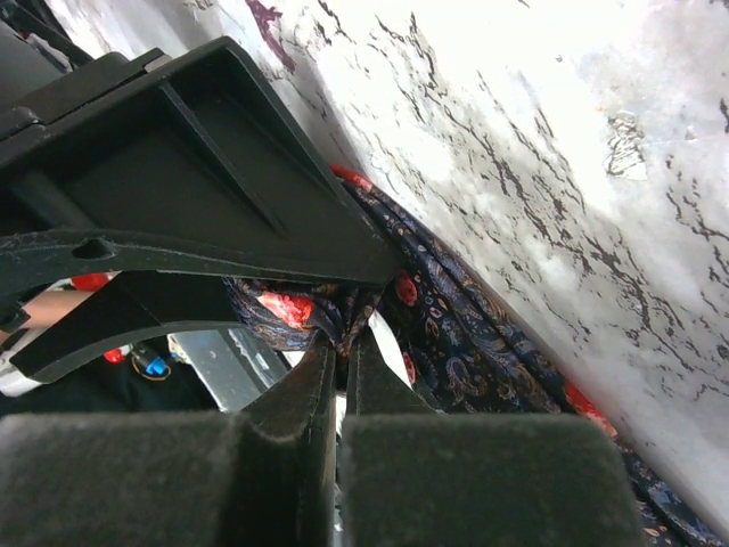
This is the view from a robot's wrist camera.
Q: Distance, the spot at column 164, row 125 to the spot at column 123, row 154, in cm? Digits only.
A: 1.3
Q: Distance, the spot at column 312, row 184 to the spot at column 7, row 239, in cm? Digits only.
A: 7.4
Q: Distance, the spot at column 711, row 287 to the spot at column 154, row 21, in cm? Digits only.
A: 23.0
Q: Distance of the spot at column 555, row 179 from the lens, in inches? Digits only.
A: 3.6
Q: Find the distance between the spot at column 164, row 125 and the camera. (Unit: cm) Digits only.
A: 11.9
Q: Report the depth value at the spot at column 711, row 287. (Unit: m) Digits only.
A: 0.080
